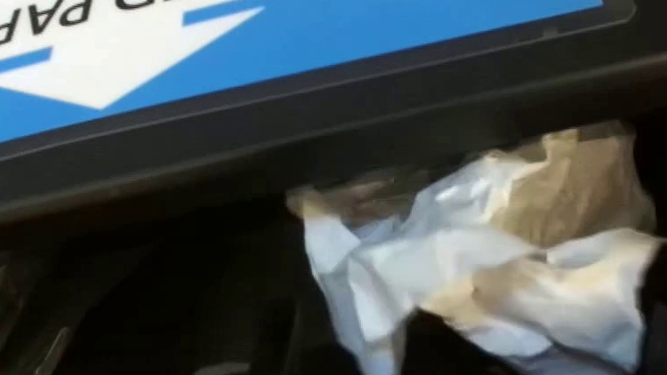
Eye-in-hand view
Input: Point to the trash can, then give the depth in cm. Write n/a for anything that's not in the picture.
Output: <325, 127>, 17.0 centimetres
Input: Please tell me whether the spot at pixel <83, 222> or the spot at pixel <67, 326> is farther from the camera.
Output: spot at pixel <67, 326>
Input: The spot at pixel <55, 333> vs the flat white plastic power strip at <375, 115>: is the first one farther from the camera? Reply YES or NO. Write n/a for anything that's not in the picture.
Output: n/a
